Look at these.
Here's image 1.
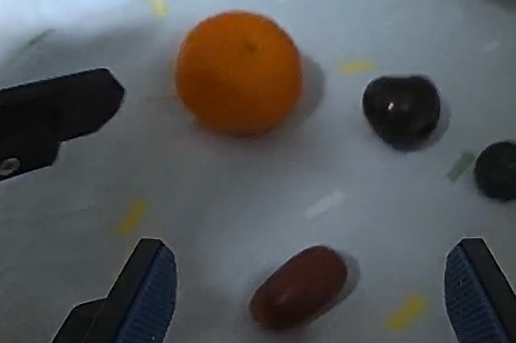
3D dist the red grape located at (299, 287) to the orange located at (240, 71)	8 centimeters.
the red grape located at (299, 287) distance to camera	15 centimeters.
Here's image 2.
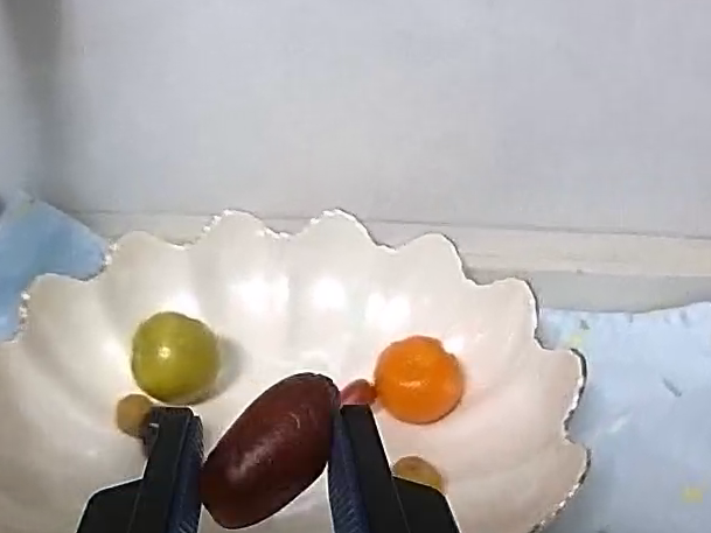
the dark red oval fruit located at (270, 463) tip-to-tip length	3 centimeters.
